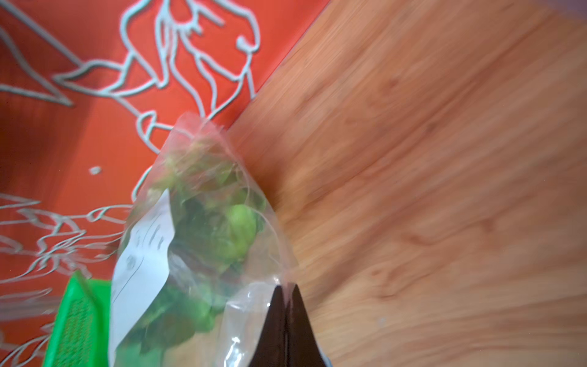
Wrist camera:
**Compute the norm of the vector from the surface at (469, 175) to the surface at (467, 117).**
1.5 in

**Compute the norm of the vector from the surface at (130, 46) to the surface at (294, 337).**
14.0 in

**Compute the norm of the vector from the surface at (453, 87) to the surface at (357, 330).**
7.1 in

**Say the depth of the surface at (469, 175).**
5.2 in

